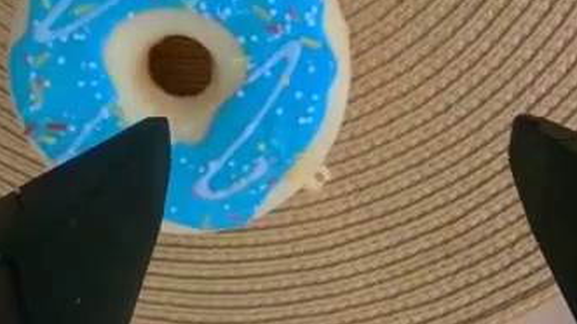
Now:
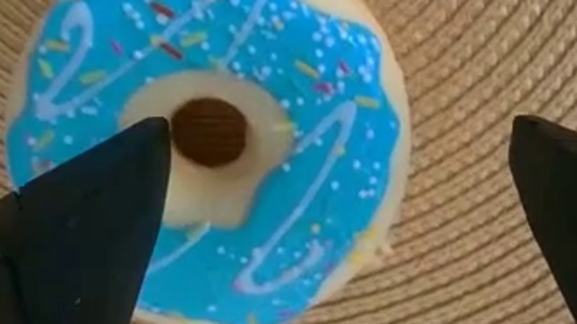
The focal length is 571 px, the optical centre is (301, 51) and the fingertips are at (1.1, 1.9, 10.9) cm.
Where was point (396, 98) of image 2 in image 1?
[336, 42]
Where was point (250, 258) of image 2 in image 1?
[206, 169]
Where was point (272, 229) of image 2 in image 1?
[226, 145]
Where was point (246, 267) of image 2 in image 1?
[203, 176]
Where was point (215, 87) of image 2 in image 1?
[184, 24]
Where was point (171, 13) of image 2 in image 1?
out of view
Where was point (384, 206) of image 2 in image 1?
[320, 132]
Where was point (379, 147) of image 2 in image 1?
[318, 81]
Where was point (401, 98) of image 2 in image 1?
[342, 43]
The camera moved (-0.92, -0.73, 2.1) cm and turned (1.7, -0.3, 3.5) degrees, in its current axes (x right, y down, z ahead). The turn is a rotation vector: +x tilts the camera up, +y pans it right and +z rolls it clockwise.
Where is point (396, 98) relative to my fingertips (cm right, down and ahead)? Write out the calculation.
In image 1: (336, 42)
Lens distortion: small
Without the rotation = (336, 42) rotated by (-1.7, 0.3, -3.5) degrees = (339, 57)
Disparity in x = 339 - 396 = -57 px
Pixels from centre = 339 - 301 = 38 px
Depth = (focal length * move right - pixels from centre * move ahead) / disparity = (571 * (-0.92) - 38 * 2.1) / (-57) = (-525.32 - 79.8) / (-57) = -605.12 / (-57) = 10.6 cm
Right of the camera = (x - centre x) * depth / focal length = (396 - 301) * 10.6 / 571 = 1.8 cm
Down from the camera = (y - centre y) * depth / focal length = (98 - 51) * 10.6 / 571 = 0.9 cm
From the fingertips = (right, down, depth) - fingertips = (1.8, 0.9, 10.6) - (1.1, 1.9, 10.9) = (0.7, -1.0, -0.3) cm
Is that point where the fingertips would close? maybe
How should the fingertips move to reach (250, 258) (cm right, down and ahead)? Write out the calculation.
In image 1: (206, 169)
Lens distortion: small
Without the rotation = (206, 169) rotated by (-1.7, 0.3, -3.5) degrees = (216, 192)
Disparity in y = 192 - 258 = -66 px
Pixels from centre = 192 - 51 = 141 px
Depth = (focal length * move down - pixels from centre * move ahead) / disparity = (571 * (-0.73) - 141 * 2.1) / (-66) = (-416.83 - 296.1) / (-66) = -712.93 / (-66) = 10.8 cm
Right of the camera = (x - centre x) * depth / focal length = (250 - 301) * 10.8 / 571 = -1.0 cm
Down from the camera = (y - centre y) * depth / focal length = (258 - 51) * 10.8 / 571 = 3.9 cm
From the fingertips = (right, down, depth) - fingertips = (-1.0, 3.9, 10.8) - (1.1, 1.9, 10.9) = (-2.1, 2.0, -0.1) cm
Is that point where the fingertips would close? no
